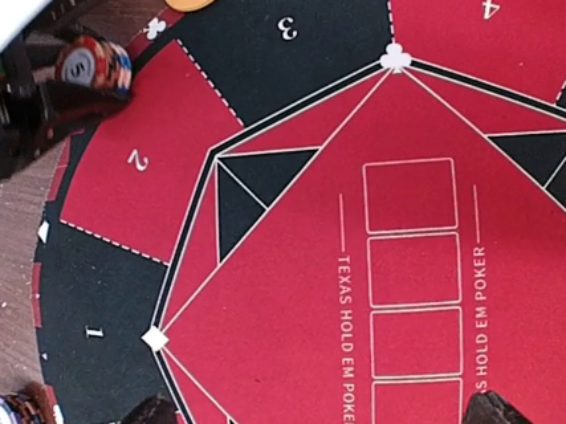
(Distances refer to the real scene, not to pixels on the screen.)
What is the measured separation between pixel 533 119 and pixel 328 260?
128mm

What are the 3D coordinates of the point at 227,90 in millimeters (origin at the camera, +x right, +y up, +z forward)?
(-32, 68, 246)

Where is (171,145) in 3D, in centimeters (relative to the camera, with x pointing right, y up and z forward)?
(-6.4, 3.8, 25.2)

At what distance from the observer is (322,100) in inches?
9.11

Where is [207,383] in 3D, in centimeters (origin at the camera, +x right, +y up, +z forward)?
(-4.3, -9.6, 23.8)

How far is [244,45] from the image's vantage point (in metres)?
0.24

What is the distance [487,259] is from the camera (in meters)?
0.20

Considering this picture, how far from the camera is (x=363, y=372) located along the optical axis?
0.710 feet

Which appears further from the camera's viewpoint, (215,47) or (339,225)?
(215,47)

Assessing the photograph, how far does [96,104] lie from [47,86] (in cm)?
4.2

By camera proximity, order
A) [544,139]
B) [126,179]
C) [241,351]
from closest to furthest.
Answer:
[544,139] → [241,351] → [126,179]

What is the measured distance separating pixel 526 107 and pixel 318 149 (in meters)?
0.11

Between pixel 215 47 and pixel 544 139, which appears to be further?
pixel 215 47

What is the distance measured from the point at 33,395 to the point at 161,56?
25.1 cm

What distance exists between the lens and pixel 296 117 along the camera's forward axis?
234 millimetres

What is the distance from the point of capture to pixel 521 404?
19.4 centimetres

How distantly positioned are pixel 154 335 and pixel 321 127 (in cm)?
15.0

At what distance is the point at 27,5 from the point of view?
139 mm

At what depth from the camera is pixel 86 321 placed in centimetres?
26.1

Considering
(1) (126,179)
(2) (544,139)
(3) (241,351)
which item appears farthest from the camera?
(1) (126,179)

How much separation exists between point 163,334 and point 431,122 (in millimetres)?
186

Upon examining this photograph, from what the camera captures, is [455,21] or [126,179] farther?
[126,179]

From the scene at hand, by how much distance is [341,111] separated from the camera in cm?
22.8
